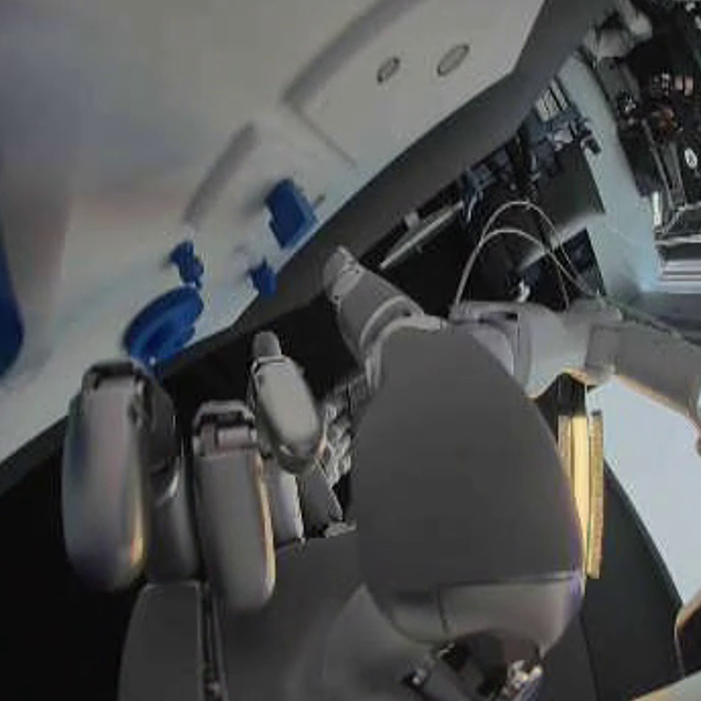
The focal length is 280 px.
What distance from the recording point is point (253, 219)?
154mm

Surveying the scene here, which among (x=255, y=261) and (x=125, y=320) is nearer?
(x=125, y=320)

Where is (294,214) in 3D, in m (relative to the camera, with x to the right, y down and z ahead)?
(-0.029, -0.058, 0.138)

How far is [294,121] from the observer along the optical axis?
0.108 m

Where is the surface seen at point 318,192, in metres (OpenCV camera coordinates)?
(-0.023, -0.092, 0.188)

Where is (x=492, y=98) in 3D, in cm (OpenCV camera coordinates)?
(14.5, -21.2, 22.0)

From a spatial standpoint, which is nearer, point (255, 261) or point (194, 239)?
point (194, 239)

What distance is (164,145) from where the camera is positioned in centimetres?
7.1

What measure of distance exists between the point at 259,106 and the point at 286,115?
0.016 metres

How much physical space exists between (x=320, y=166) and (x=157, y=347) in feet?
0.481

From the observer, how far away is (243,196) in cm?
12.7

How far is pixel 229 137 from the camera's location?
91 millimetres

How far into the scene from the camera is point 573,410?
613 mm

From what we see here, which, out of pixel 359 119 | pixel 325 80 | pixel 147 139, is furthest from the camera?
pixel 359 119

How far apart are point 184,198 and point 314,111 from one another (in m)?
0.065

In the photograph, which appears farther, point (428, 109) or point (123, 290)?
point (428, 109)

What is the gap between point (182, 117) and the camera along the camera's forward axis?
0.222ft

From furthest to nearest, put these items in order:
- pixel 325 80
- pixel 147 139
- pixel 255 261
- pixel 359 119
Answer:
pixel 255 261
pixel 359 119
pixel 325 80
pixel 147 139

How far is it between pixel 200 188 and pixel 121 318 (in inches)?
3.37

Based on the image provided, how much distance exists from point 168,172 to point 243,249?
0.363ft

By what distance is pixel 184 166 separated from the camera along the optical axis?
8.6 centimetres

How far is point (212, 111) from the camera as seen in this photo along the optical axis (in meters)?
0.075

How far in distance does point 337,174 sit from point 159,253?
12.5 centimetres
